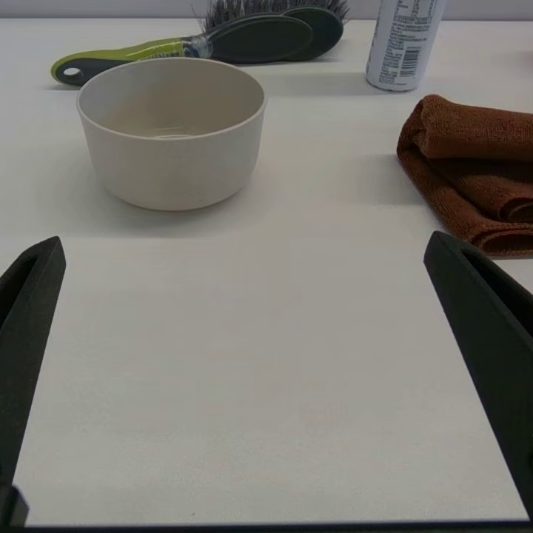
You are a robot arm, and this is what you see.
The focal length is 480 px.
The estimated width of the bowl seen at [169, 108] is 3.9 in.
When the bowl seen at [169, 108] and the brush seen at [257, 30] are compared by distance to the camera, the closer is the bowl.
